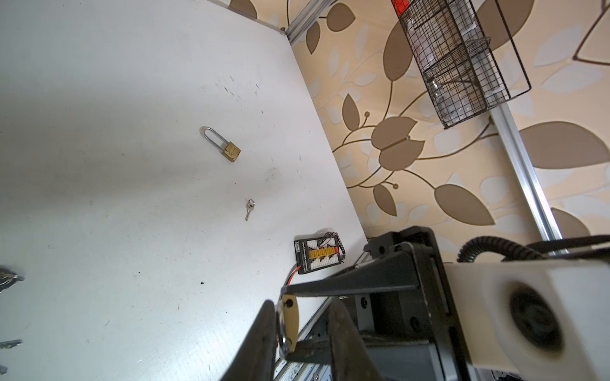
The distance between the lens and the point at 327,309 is 47.0 cm.
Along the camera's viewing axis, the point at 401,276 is 12.7 cm out.
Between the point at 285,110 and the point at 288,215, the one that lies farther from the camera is the point at 285,110.
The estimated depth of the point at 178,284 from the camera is 29.4 cm.
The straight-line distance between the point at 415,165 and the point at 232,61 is 55.4 cm.
